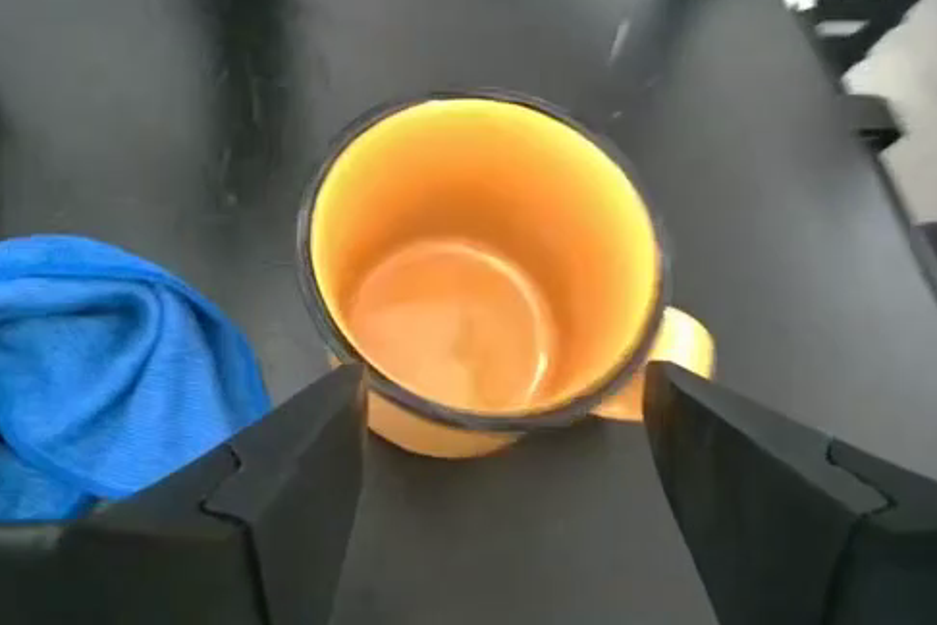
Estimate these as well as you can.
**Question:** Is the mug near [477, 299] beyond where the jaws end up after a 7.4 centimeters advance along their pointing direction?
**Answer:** yes

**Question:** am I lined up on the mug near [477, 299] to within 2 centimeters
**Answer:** no

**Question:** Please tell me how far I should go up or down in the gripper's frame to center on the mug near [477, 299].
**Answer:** down by 4.2 centimeters

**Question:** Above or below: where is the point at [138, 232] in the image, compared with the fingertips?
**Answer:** above

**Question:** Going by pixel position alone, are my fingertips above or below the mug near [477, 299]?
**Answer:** below

